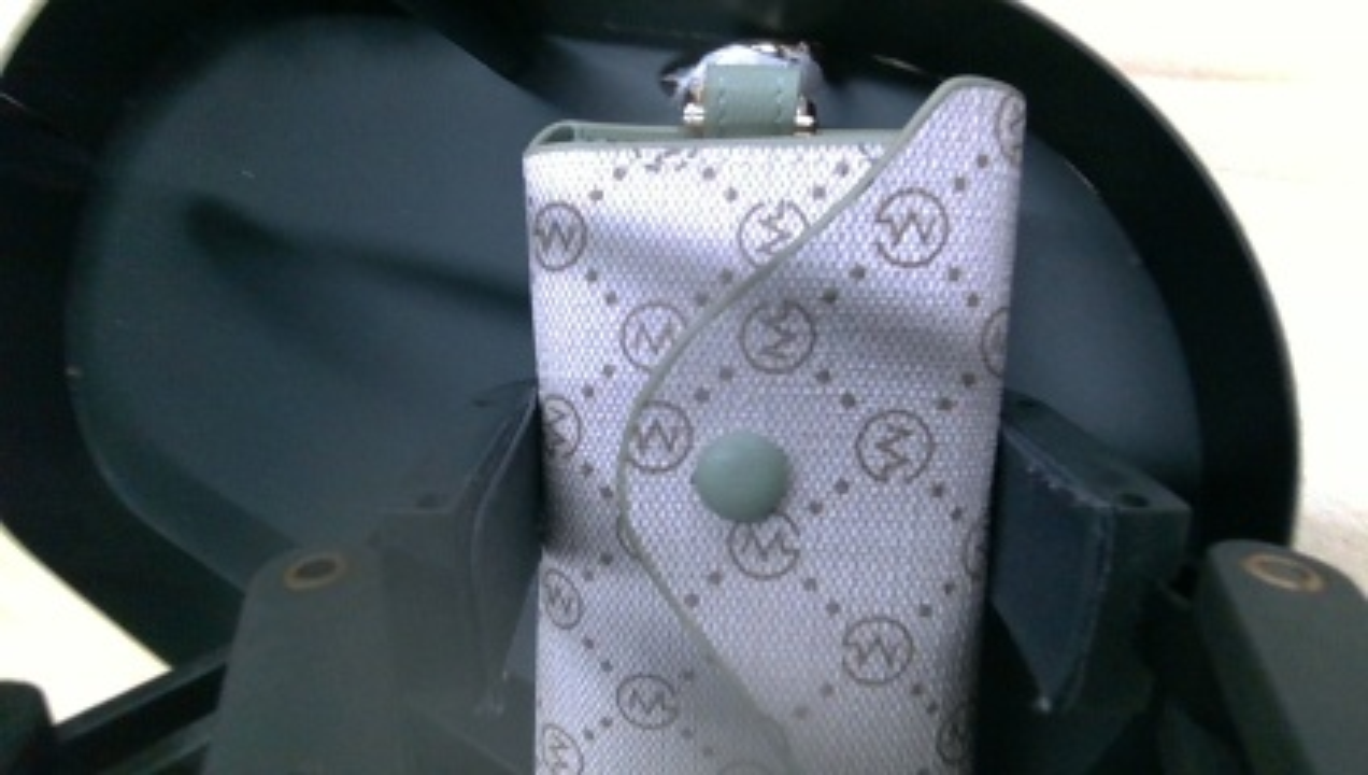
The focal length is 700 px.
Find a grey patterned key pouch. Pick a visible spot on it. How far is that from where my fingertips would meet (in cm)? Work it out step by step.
Where the fingertips would meet: at (738, 427), depth ≈ 11.2 cm
Grey patterned key pouch: at (772, 272), depth ≈ 7.8 cm
Forward = object depth - fingertip depth = 7.8 - 11.2 = -3.4 cm
Right of the fingertips ≈ 0.1 cm
Down from the fingertips ≈ -1.9 cm
Total distance = √(forward² + right² + down²) = √((-3.4)² + 0.1² + (-1.9)²) = 3.9 cm
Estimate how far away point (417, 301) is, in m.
0.158
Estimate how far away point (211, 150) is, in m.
0.192
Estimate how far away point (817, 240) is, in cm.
7.6
